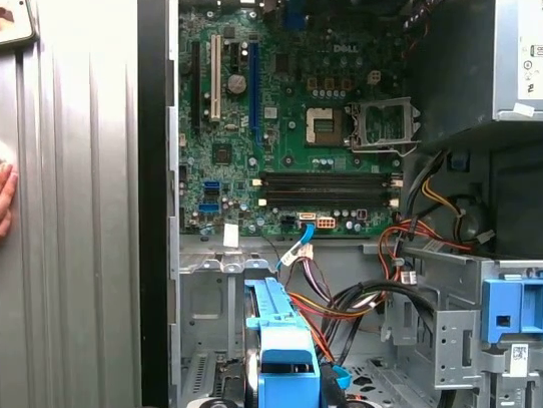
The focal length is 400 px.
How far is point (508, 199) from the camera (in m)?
0.416
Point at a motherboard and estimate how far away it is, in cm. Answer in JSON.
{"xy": [297, 130], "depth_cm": 42.7}
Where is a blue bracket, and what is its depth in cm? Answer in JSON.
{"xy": [291, 373], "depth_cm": 13.8}
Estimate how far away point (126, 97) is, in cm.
43.4
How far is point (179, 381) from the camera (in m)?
0.287
